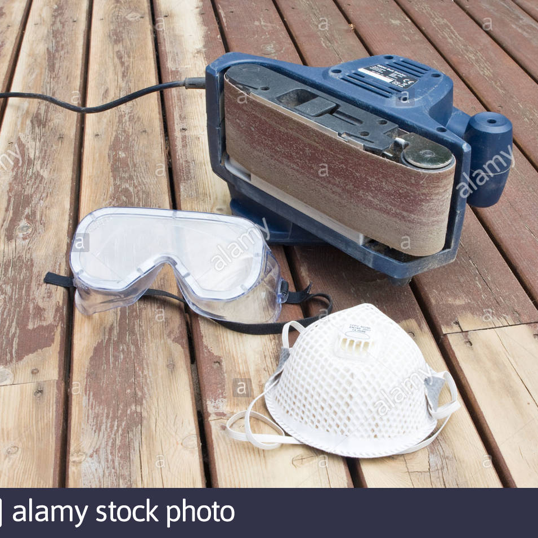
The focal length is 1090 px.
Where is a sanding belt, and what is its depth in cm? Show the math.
Location: (338, 175)
Edge pixels: (224, 109), (445, 230)
Size in the image = sqrt((445 - 224)^2 + (230 - 109)^2) = 252 px
Physical size: about 20.6 cm
Distance = focal length * physical size / size in the image = 1090 * 20.6 / 252 = 89.1 cm
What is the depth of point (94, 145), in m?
1.162
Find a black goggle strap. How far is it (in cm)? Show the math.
Location: (229, 325)
Edge pixels: (43, 281), (324, 316)
Size in the image = sqrt((324 - 43)^2 + (316 - 281)^2) = 283 px
Physical size: about 24.6 cm
Distance = focal length * physical size / size in the image = 1090 * 24.6 / 283 = 94.7 cm
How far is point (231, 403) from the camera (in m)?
0.865
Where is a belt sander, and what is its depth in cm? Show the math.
Location: (355, 156)
Edge pixels: (207, 119), (500, 193)
Size in the image = sqrt((500 - 207)^2 + (193 - 119)^2) = 302 px
Physical size: about 25.0 cm
Distance = focal length * physical size / size in the image = 1090 * 25.0 / 302 = 90.2 cm
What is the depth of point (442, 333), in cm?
93.4
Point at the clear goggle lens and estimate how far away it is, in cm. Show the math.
Location: (192, 252)
Edge pixels: (71, 248), (279, 276)
Size in the image = sqrt((279 - 71)^2 + (276 - 248)^2) = 210 px
Physical size: about 18.2 cm
Distance = focal length * physical size / size in the image = 1090 * 18.2 / 210 = 94.5 cm
